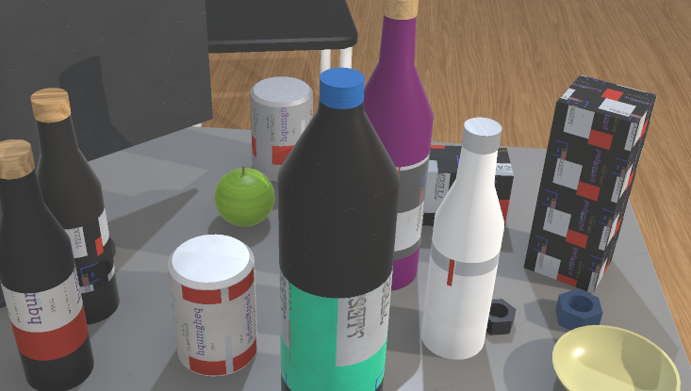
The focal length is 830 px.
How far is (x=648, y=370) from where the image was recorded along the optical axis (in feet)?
2.48

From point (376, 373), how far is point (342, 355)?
50mm

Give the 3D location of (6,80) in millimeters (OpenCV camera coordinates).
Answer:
(-325, -110, 787)

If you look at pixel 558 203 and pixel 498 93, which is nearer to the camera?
pixel 558 203

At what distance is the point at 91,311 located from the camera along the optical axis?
78.5 cm

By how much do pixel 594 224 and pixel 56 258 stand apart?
50.0cm

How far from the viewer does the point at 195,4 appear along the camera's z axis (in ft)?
2.91

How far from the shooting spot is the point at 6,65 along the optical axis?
0.78m

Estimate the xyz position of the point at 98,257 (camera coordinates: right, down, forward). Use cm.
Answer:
(-22.8, 5.7, 76.0)

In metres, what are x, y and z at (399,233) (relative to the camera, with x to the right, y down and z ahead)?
(0.052, 0.037, 0.807)

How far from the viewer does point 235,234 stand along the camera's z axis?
918mm

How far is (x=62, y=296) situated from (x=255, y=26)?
1.37 metres

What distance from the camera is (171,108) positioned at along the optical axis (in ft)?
3.05

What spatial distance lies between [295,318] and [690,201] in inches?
73.51

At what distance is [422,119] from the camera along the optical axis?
0.75m

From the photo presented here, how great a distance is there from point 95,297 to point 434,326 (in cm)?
31.9

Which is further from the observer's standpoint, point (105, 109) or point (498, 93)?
point (498, 93)

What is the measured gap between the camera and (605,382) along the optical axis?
29.49 inches

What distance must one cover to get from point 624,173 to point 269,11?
1408 mm

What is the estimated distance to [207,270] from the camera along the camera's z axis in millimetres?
694
